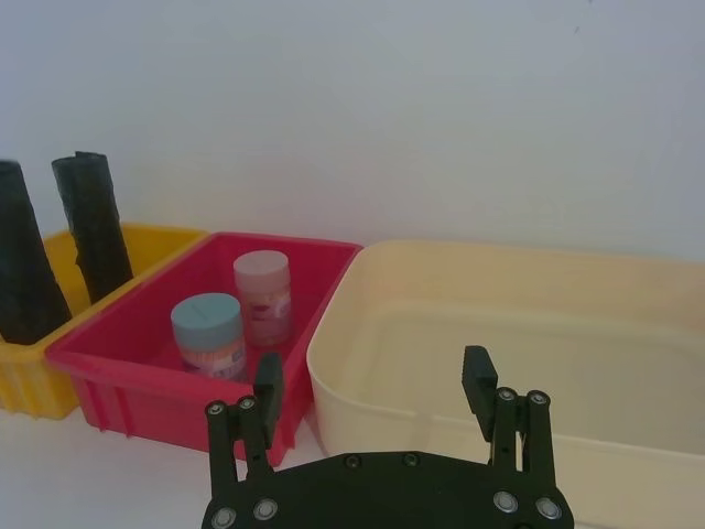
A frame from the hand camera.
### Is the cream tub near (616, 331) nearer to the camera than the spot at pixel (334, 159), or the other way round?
the cream tub near (616, 331)

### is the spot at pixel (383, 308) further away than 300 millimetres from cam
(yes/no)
yes

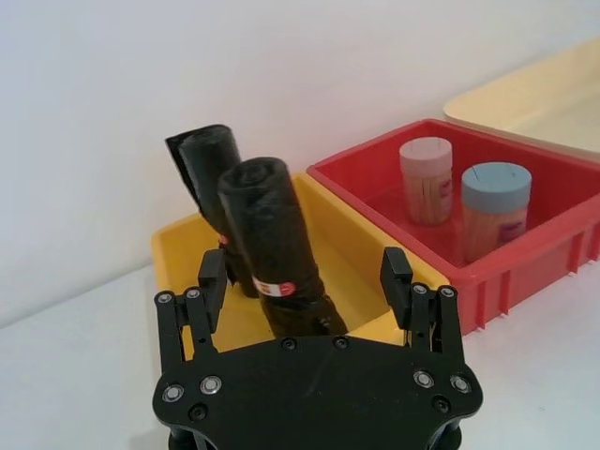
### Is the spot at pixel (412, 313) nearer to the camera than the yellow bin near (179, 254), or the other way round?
the spot at pixel (412, 313)

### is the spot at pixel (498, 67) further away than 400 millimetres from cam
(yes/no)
yes

